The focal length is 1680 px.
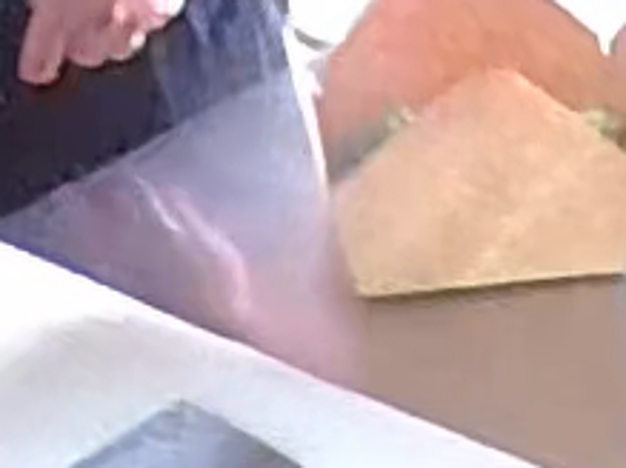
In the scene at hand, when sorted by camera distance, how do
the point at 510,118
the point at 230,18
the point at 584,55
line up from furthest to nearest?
the point at 230,18
the point at 584,55
the point at 510,118

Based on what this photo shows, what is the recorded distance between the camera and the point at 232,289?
119.0 centimetres

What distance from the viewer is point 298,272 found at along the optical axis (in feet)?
3.89

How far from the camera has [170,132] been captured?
1.17 metres

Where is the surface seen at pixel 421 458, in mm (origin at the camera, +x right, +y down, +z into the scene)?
(53, 109, 815)

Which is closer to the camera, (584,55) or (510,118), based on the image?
(510,118)

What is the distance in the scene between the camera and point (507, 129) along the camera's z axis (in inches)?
33.46

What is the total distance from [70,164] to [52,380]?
24.5 centimetres

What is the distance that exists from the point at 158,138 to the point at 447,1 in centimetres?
26.5

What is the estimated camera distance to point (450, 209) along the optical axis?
880 mm

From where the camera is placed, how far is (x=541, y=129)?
849 millimetres

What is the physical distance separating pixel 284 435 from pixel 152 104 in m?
0.39

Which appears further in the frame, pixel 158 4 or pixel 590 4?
pixel 590 4

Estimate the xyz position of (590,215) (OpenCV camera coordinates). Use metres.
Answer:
(0.146, -0.010, 0.881)

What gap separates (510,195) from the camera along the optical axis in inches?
34.47

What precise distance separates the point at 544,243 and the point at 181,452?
234 millimetres

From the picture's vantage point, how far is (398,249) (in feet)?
2.94

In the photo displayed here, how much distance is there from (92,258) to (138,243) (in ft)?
0.11

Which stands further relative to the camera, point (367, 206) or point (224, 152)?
point (224, 152)

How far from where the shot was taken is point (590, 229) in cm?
88.8

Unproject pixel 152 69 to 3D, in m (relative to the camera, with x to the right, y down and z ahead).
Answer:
(-0.106, -0.110, 1.151)

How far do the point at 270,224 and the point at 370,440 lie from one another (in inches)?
14.62

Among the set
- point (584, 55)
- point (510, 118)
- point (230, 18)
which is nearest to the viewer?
point (510, 118)
